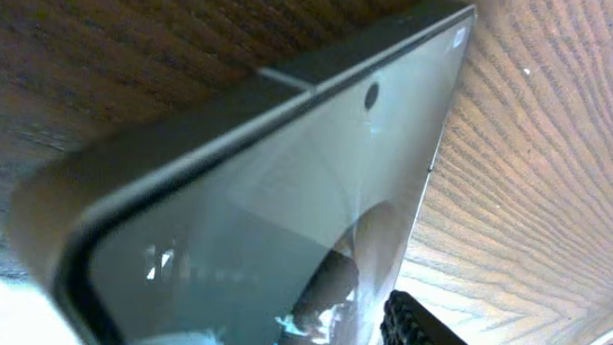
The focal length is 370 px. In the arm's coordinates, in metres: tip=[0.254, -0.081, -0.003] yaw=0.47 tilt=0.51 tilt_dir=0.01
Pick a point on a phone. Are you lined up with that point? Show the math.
Phone: at (210, 233)
Where the gripper would land: (296, 309)
Gap right in the image: about -0.018 m
Gap up in the image: about 0.038 m
Image right, in the arm's axes = (cos(yaw), sin(yaw)) = (cos(0.47), sin(0.47)) = (0.892, 0.453)
Image up, in the arm's axes = (-sin(yaw), cos(yaw)) = (-0.453, 0.892)
Move = gap right * image right + gap up * image up = -0.018 * (0.892, 0.453) + 0.038 * (-0.453, 0.892) = (-0.033, 0.026) m
Goal = tip + move = (0.254, -0.081) + (-0.033, 0.026) = (0.221, -0.055) m
Distance to move = sqrt((-0.033)^2 + 0.026^2) = 0.042 m
Lined up (within 0.02 m)? 0.042 >= 0.02, so no
